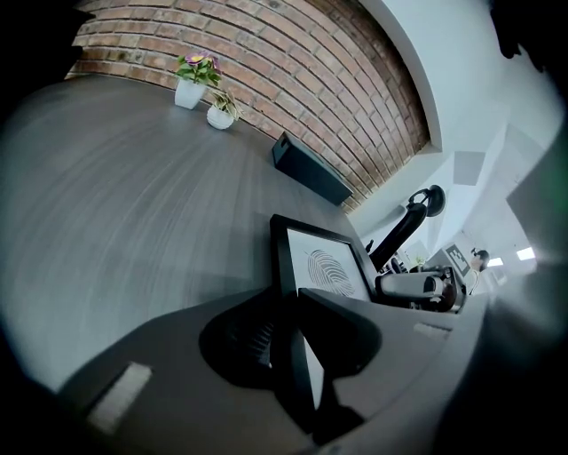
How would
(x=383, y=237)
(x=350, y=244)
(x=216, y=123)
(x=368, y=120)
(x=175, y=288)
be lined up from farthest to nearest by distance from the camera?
(x=383, y=237) > (x=368, y=120) > (x=216, y=123) > (x=350, y=244) > (x=175, y=288)

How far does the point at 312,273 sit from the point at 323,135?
0.597 m

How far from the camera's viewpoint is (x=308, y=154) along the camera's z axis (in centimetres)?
28.4

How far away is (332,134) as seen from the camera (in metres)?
0.512

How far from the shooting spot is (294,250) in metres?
0.144

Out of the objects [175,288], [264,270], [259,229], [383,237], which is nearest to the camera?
[175,288]

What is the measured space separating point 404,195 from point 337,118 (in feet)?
1.986

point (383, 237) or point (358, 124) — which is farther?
point (383, 237)

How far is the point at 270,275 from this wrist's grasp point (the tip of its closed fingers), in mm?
24

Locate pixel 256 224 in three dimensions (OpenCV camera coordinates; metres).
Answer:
(-0.032, 0.000, 0.147)

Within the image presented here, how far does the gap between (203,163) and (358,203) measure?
3.192ft

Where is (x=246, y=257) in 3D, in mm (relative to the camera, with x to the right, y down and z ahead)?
(-35, 29, 114)

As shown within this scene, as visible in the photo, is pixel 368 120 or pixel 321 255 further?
pixel 368 120

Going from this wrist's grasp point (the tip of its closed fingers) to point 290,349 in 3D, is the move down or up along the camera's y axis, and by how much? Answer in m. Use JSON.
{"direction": "down", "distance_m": 0.042}

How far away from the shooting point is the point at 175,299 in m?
0.062

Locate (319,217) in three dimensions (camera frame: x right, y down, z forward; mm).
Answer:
(68, -15, 266)

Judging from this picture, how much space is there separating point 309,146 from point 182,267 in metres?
0.628

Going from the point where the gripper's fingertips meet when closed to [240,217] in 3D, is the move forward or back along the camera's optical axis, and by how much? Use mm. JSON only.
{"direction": "forward", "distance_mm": 29}

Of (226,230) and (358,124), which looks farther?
(358,124)

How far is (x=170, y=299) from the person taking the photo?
2.37 inches

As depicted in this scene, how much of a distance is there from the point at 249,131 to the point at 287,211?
1.176 feet

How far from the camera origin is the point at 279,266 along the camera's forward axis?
116 mm

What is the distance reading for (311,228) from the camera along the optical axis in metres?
0.164

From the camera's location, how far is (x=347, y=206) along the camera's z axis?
0.894m

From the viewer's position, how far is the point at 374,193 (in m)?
0.819

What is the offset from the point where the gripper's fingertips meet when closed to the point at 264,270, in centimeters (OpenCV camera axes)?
(-2.7, -1.2, 0.7)

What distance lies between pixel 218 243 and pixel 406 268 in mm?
2005
